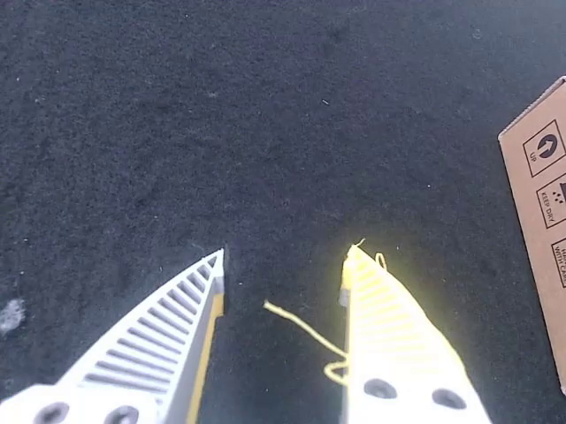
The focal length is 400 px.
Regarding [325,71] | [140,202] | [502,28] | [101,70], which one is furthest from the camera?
[502,28]

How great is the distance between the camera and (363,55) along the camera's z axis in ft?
0.860

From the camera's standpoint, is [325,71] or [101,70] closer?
[101,70]

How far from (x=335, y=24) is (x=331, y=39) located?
0.016 m

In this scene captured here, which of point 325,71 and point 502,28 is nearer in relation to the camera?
point 325,71

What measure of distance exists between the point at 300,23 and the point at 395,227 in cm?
15.0

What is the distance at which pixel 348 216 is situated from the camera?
0.672ft

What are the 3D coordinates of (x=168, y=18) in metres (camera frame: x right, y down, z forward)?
(-0.063, -0.114, 0.243)

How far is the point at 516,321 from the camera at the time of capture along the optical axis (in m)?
0.197

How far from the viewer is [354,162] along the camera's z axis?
0.221 metres

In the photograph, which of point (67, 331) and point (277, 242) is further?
point (277, 242)

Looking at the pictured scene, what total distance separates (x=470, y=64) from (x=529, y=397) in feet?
0.692

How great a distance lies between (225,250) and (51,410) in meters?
0.118

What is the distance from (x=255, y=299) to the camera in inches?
6.93

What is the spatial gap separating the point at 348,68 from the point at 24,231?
0.199 m

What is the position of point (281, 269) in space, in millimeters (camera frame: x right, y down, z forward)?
(4, 29, 185)

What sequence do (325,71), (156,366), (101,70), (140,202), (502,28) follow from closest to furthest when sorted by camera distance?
1. (156,366)
2. (140,202)
3. (101,70)
4. (325,71)
5. (502,28)

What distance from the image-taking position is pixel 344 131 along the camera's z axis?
0.753ft

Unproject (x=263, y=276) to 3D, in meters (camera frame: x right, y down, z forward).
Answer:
(-0.004, 0.032, 0.182)

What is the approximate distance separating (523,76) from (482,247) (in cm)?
15.2

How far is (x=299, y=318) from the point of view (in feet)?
0.578

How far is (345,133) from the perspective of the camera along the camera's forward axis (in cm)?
22.9

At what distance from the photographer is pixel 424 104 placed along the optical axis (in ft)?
0.828
